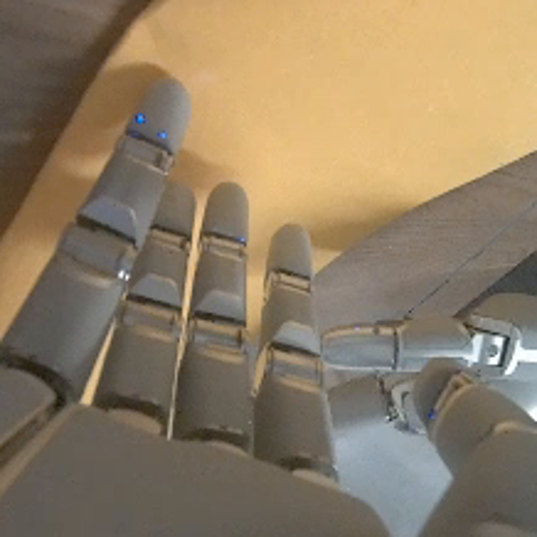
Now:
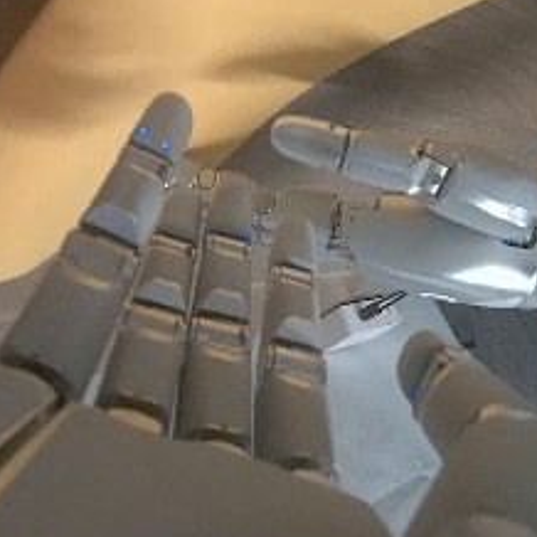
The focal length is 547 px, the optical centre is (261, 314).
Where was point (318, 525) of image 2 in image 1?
on the gripper
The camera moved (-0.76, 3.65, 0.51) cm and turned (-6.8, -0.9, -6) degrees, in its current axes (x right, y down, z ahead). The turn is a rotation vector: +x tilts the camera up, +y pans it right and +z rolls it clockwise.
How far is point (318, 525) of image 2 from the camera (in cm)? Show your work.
Same point in image 1: it moves with the camera, so can't triangulate
Estimated depth ≈ 7.0 cm
